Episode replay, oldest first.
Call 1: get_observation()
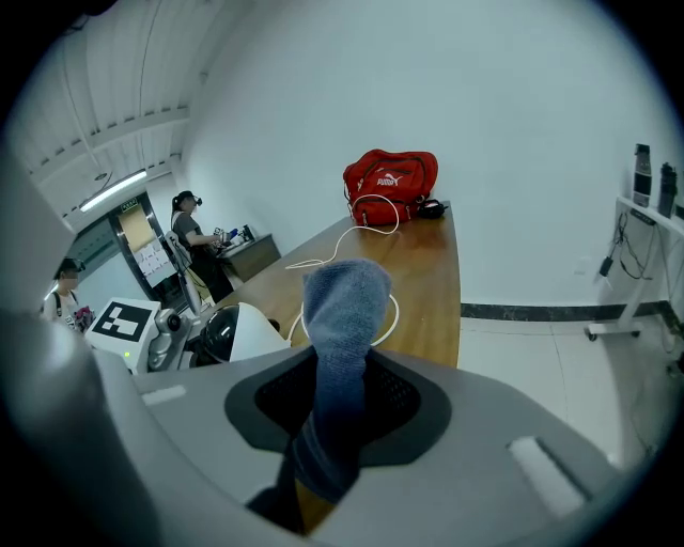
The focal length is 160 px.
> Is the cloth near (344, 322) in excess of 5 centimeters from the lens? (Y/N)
Y
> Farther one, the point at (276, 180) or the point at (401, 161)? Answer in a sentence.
My answer is the point at (276, 180).
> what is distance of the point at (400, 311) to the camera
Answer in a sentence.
It's roughly 21.1 centimeters from the lens.
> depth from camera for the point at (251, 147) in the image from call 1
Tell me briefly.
Around 105.1 centimeters.
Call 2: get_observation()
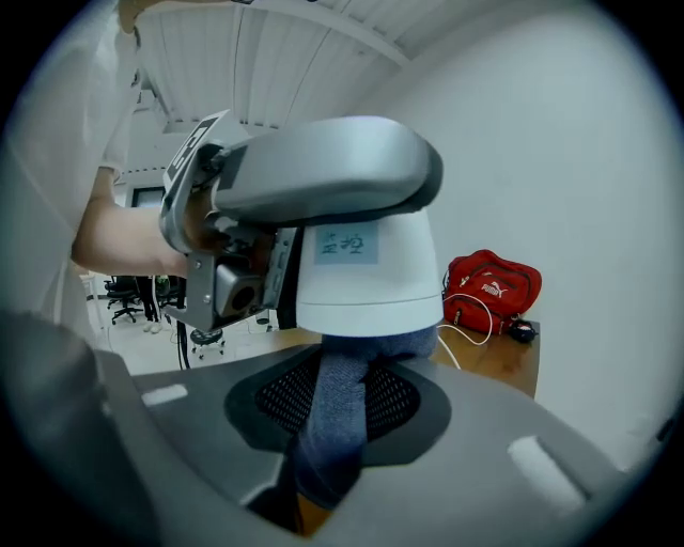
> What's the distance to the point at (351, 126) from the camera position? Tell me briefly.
Depth: 4.4 centimeters.
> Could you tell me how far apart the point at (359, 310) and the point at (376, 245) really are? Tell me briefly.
About 2.9 centimeters.
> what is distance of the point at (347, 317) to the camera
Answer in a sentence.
The depth is 6.7 centimeters.
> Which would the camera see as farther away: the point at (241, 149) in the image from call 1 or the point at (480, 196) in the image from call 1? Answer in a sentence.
The point at (241, 149) in the image from call 1, it's more distant.
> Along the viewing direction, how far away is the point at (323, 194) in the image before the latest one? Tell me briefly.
About 99.4 centimeters from the camera.
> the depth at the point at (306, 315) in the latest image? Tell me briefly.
7.9 centimeters, roughly.
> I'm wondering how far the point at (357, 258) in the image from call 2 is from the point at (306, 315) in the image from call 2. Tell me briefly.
Around 3.9 centimeters, point to point.
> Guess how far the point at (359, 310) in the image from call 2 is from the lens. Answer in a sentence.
It's 6.7 centimeters away.
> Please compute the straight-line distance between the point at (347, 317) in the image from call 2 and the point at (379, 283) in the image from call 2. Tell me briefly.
About 2.0 centimeters apart.
